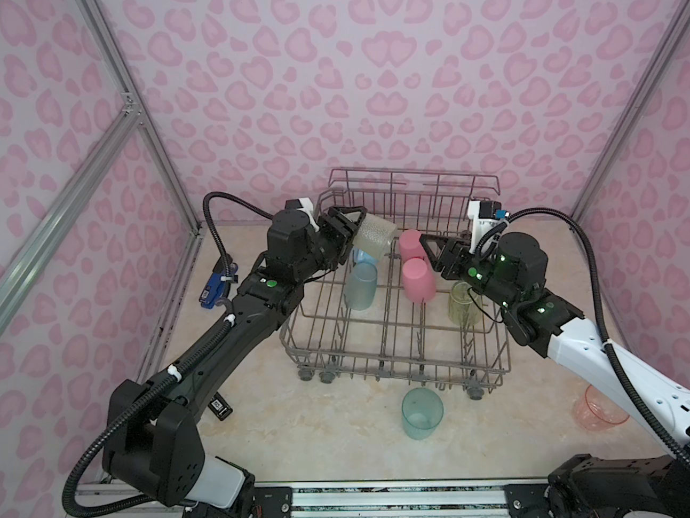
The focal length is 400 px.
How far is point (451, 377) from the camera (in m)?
0.891
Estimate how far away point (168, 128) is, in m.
1.022
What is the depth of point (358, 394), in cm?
89.5
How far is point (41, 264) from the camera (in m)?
0.651
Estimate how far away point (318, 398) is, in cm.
88.4
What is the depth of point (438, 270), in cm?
69.1
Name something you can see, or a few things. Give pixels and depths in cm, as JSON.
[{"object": "black stapler", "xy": [220, 406], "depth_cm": 84.3}]
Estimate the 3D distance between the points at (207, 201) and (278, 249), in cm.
17.2
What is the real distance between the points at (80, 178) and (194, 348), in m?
0.502
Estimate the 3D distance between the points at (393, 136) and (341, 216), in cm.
44.6
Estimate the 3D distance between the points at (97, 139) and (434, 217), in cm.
82.4
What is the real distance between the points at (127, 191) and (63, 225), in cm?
26.4
